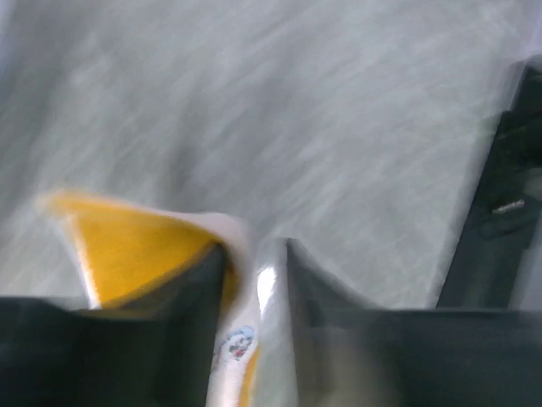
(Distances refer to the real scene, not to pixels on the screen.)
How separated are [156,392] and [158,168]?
0.283 metres

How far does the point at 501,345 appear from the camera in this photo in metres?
0.032

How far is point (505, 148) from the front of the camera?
0.406m

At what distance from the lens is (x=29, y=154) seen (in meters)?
0.297

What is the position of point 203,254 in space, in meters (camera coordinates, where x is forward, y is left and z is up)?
(0.118, 0.024, -0.018)

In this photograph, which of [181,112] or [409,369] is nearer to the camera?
[409,369]

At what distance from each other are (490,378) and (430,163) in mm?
402

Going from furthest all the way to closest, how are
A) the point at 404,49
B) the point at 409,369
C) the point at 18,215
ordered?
1. the point at 404,49
2. the point at 18,215
3. the point at 409,369

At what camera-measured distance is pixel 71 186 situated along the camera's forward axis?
12.06 inches

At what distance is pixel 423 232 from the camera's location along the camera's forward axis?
393mm

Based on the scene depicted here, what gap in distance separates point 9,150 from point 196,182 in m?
0.165

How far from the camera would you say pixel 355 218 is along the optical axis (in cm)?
37.2

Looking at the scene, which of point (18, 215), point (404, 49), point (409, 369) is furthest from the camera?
point (404, 49)

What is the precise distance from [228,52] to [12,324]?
341mm

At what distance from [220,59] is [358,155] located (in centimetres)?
17.5

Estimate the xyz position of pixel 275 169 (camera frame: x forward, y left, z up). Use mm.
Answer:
(349, -5, 35)

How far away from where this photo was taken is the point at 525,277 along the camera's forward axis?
1.400 ft

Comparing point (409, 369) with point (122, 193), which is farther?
point (122, 193)

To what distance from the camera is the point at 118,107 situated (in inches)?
12.29

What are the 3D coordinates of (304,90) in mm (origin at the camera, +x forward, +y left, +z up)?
(352, -36, 118)

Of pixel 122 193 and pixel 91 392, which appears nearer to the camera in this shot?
pixel 91 392

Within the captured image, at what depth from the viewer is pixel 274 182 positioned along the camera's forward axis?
0.349m

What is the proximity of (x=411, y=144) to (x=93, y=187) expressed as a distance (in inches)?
13.30
